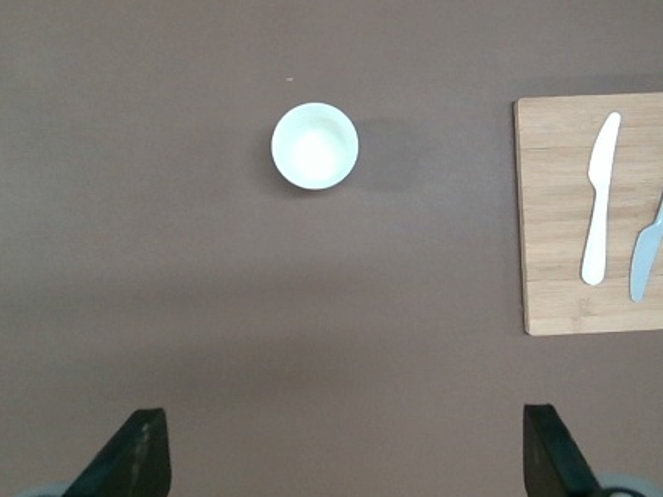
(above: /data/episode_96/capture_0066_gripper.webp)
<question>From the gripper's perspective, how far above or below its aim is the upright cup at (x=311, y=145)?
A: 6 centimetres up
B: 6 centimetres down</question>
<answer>A: 6 centimetres up</answer>
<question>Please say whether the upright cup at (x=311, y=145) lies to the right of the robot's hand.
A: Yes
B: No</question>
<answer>B: No</answer>
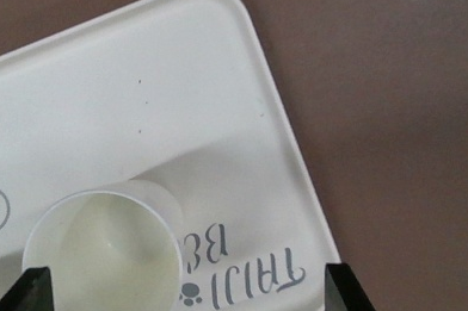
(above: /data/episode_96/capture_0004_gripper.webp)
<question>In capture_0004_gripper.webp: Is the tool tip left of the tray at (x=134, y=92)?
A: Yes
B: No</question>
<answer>B: No</answer>
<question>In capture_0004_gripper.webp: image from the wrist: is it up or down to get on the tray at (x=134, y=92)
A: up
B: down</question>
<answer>A: up</answer>
